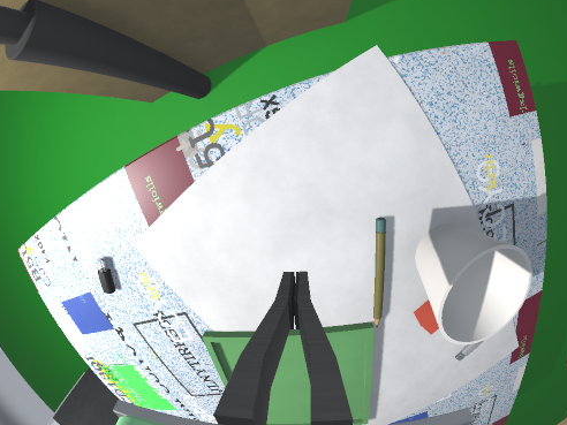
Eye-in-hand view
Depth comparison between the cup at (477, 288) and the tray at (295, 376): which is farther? The tray.
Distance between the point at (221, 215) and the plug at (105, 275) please 17.1 cm.
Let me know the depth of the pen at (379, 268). 23.1 cm.
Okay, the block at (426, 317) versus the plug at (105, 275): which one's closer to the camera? The block.
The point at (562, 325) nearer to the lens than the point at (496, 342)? No.
